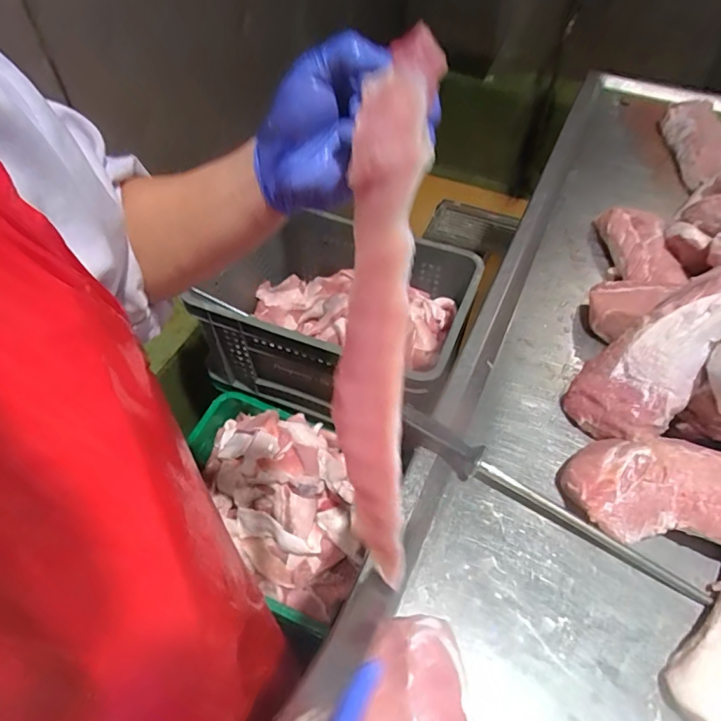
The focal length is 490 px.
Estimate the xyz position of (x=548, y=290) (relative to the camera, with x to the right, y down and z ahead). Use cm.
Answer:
(34.5, -12.8, 89.8)

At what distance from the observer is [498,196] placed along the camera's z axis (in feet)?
8.298

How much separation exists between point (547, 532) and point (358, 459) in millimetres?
348

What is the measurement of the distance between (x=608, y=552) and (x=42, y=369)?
61.4 centimetres

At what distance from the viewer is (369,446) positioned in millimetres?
371

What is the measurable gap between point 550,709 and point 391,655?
0.183 metres

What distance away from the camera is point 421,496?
1.954ft

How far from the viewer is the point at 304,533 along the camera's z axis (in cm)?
99.3

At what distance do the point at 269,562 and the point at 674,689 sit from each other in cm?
71.4

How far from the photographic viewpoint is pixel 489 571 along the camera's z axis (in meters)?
0.567

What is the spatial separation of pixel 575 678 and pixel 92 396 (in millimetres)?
542

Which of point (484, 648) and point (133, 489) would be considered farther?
point (484, 648)

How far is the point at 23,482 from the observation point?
19.3cm

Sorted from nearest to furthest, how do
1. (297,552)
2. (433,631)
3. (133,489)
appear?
(133,489) → (433,631) → (297,552)

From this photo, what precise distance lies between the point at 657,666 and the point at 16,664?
1.958 feet

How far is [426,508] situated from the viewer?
597 mm

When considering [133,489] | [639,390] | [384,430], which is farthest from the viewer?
[639,390]

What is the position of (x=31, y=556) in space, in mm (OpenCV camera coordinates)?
(-129, 77, 191)

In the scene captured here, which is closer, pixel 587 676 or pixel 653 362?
pixel 587 676

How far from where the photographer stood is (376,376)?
0.344 metres

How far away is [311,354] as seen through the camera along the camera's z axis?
0.889 m

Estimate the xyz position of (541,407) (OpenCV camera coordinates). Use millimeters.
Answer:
(265, 69, 716)

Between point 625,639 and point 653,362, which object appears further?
point 653,362
